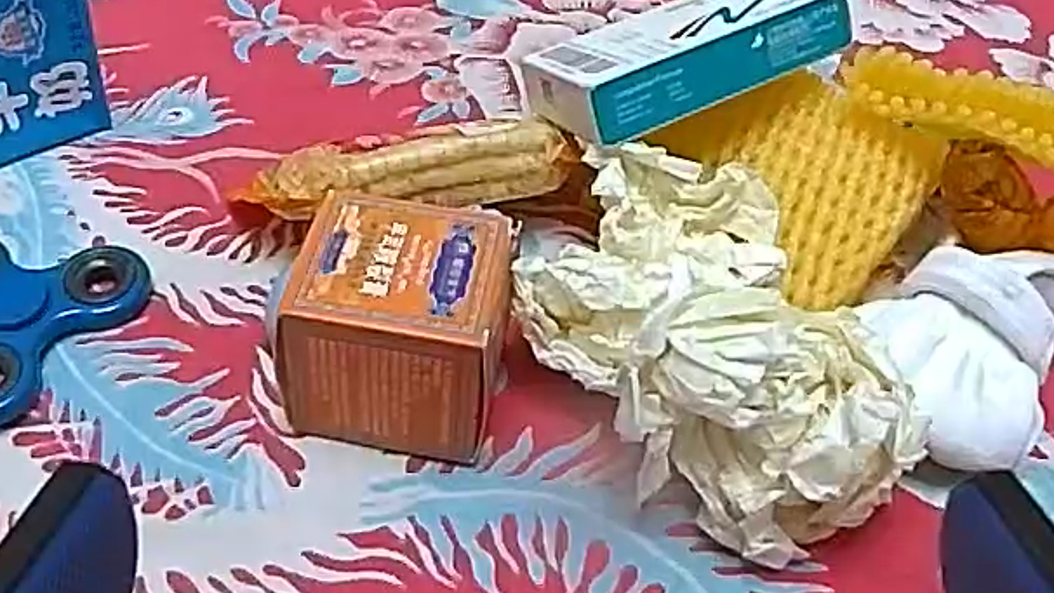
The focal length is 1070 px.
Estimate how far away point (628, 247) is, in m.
0.272
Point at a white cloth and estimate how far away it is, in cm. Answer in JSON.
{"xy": [985, 345], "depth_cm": 25.9}
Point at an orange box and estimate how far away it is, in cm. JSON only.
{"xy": [397, 322], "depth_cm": 23.2}
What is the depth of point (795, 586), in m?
0.235
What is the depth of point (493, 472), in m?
0.257
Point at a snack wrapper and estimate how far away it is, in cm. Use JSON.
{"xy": [428, 166], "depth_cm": 29.7}
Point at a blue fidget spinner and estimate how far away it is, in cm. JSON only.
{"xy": [32, 310], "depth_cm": 26.8}
